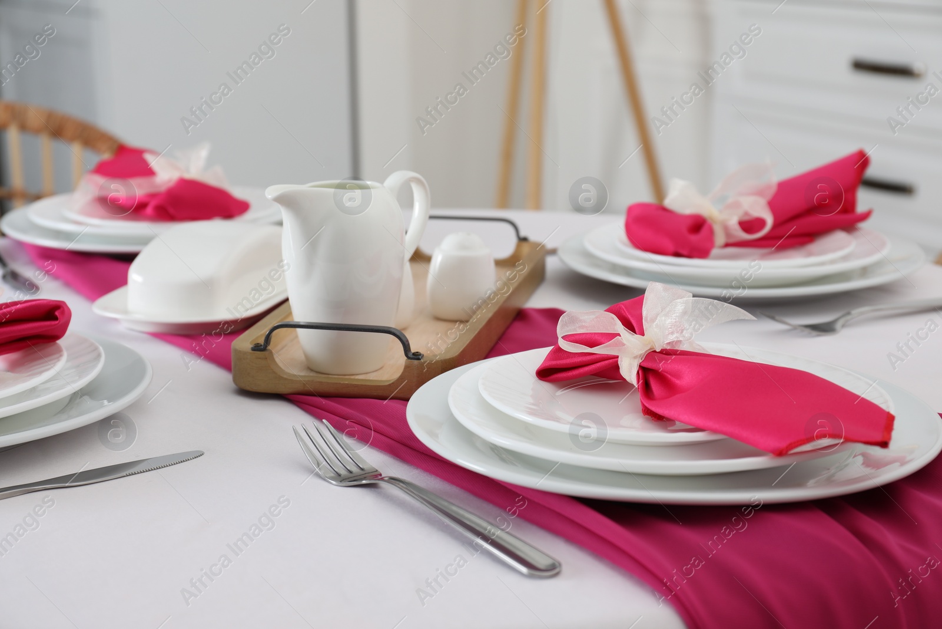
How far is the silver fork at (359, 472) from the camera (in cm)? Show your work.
Edge pixels: (291, 428), (541, 578)
Physical size ≈ 18.2 cm
Apparent size = √((541 - 291)² + (578 - 428)²) = 292 px
Focal length ≈ 860 px
Distance from the camera = focal length × physical size / apparent size = 860 × 18.2 / 292 = 53.6 cm
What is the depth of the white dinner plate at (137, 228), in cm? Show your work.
Edge pixels: (65, 218), (278, 207)
Physical size ≈ 29.4 cm
Apparent size = √((278 - 65)² + (218 - 207)²) = 213 px
Distance from the camera = focal length × physical size / apparent size = 860 × 29.4 / 213 = 118.7 cm
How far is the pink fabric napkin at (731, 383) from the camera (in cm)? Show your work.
Edge pixels: (536, 372), (892, 428)
Physical size ≈ 22.7 cm
Apparent size = √((892 - 536)² + (428 - 372)²) = 360 px
Distance from the camera = focal length × physical size / apparent size = 860 × 22.7 / 360 = 54.2 cm
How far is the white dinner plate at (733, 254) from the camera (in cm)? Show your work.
Edge pixels: (616, 248), (853, 248)
Physical size ≈ 27.6 cm
Apparent size = 853 - 616 = 237 px
Distance from the camera = focal length × physical size / apparent size = 860 × 27.6 / 237 = 100.2 cm
